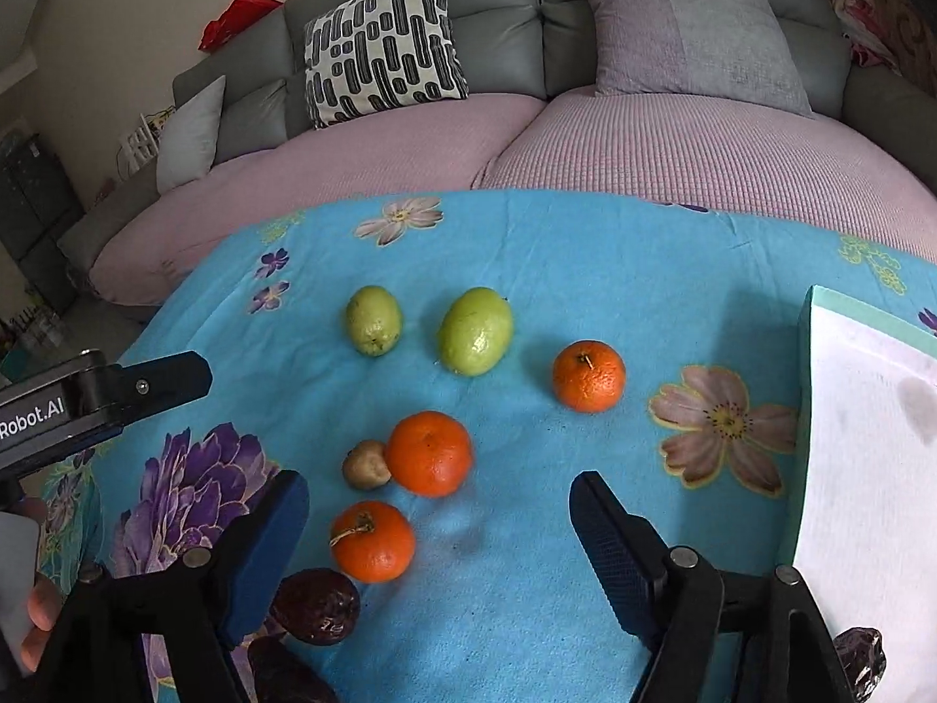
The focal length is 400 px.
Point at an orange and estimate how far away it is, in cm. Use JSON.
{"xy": [428, 455], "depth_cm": 16.5}
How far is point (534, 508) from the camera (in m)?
0.160
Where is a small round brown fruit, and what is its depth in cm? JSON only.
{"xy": [366, 470], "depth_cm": 18.0}
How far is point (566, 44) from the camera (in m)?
0.609
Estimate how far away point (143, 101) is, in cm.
131.5
